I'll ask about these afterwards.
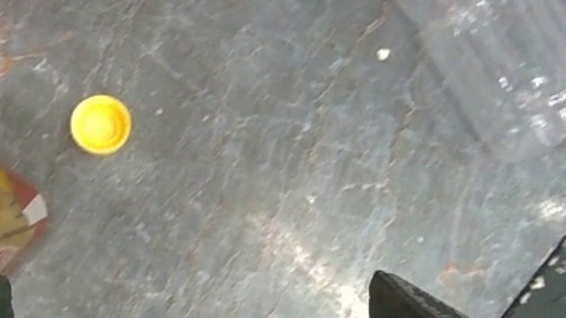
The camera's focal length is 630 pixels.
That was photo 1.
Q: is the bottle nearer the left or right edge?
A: right
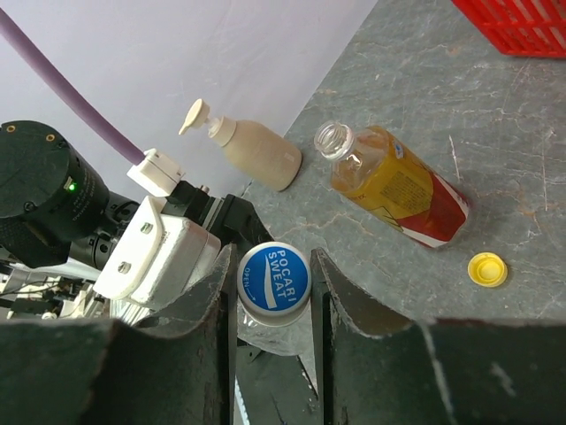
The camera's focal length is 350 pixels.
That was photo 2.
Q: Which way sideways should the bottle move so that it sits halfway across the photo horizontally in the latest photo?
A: left
